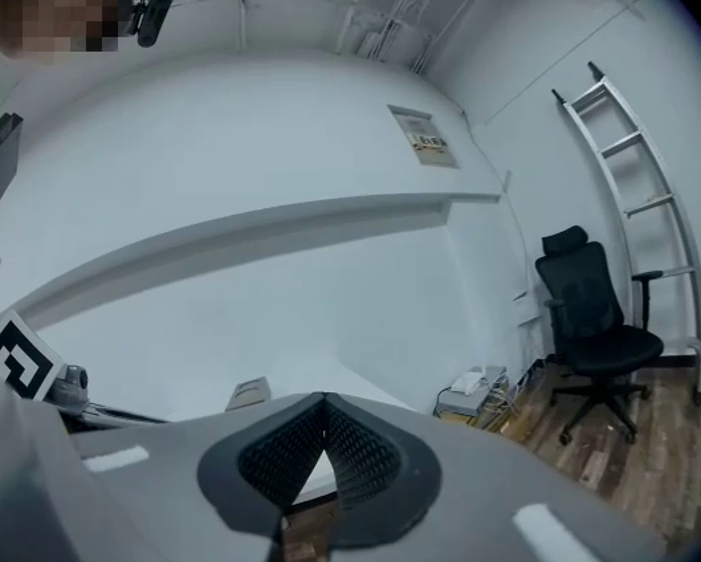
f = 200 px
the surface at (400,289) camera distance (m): 1.094
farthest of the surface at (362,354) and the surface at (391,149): surface at (391,149)
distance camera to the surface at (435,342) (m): 1.103
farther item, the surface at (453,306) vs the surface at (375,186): surface at (453,306)
